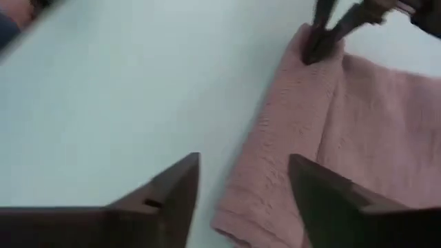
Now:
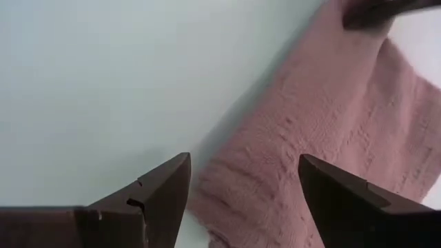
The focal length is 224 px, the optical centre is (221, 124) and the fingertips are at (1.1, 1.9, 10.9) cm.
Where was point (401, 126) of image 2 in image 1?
[394, 120]
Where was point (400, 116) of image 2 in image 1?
[389, 111]
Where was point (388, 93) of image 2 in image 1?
[368, 97]
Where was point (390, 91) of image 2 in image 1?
[369, 94]
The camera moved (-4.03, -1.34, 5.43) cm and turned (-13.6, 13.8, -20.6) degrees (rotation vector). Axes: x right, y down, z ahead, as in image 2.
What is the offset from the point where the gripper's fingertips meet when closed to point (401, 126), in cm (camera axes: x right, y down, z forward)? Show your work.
Match in image 1: (394, 120)
Lens distortion: small
With the camera's turn undone = (394, 120) rotated by (13.6, -13.8, 20.6) degrees = (322, 116)
Parallax in x = 322 - 401 = -79 px
Pixels from centre = 322 - 221 = 101 px
Depth = (focal length * move right - pixels from centre * move ahead) / parallax = (224 * (-4.03) - 101 * 5.43) / (-79) = (-902.72 - 548.43) / (-79) = -1451.15 / (-79) = 18.4 cm
Right of the camera: about 15.0 cm
Down from the camera: about 0.1 cm
Offset = (right, down, depth) - fingertips = (15.0, 0.1, 18.4) - (1.1, 1.9, 10.9) = (13.9, -1.8, 7.5) cm
Between the fingers? no
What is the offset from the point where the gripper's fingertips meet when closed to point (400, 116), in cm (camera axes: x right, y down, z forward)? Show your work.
Match in image 1: (389, 111)
Lens distortion: small
With the camera's turn undone = (389, 111) rotated by (13.6, -13.8, 20.6) degrees = (322, 107)
Parallax in x = 322 - 400 = -78 px
Pixels from centre = 322 - 221 = 101 px
Depth = (focal length * move right - pixels from centre * move ahead) / parallax = (224 * (-4.03) - 101 * 5.43) / (-78) = (-902.72 - 548.43) / (-78) = -1451.15 / (-78) = 18.6 cm
Right of the camera: about 15.1 cm
Down from the camera: about -0.7 cm
Offset = (right, down, depth) - fingertips = (15.1, -0.7, 18.6) - (1.1, 1.9, 10.9) = (14.0, -2.6, 7.7) cm
Between the fingers? no
